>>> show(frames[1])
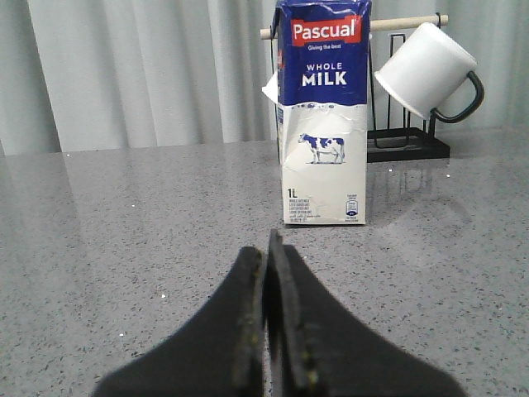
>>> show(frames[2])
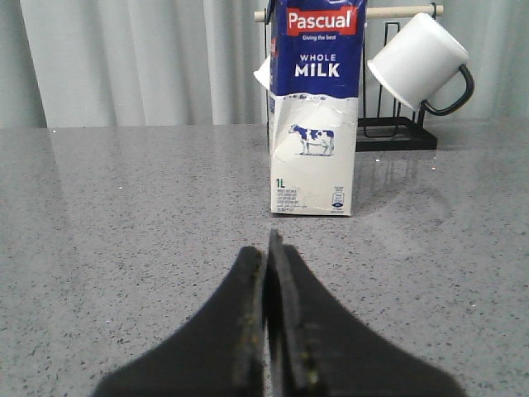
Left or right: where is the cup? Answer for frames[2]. right
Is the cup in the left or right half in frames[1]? right
